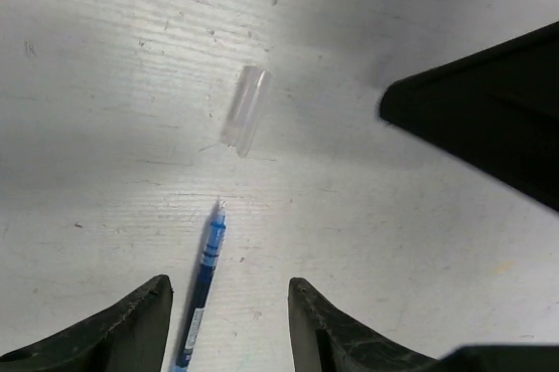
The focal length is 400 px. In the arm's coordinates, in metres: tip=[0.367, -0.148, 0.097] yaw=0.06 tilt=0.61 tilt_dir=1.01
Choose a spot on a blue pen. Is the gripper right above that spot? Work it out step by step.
Blue pen: pixel (217, 226)
Going straight down, the gripper lands at: (179, 218)
Error right in the picture: about 0.020 m
Error up in the picture: about -0.005 m
Picture right, in the arm's axes = (cos(yaw), sin(yaw)) = (cos(0.06), sin(0.06)) = (0.998, 0.060)
Picture up, in the arm's axes = (-sin(yaw), cos(yaw)) = (-0.060, 0.998)
Move = error right * picture right + error up * picture up = 0.020 * (0.998, 0.060) + (-0.005) * (-0.060, 0.998) = (0.020, -0.004) m
Target = tip + move = (0.367, -0.148) + (0.020, -0.004) = (0.387, -0.152) m
Length of the move = sqrt(0.020^2 + (-0.004)^2) = 0.02040 m
Lined up (within 0.02 m)? 0.02040 >= 0.02, so no
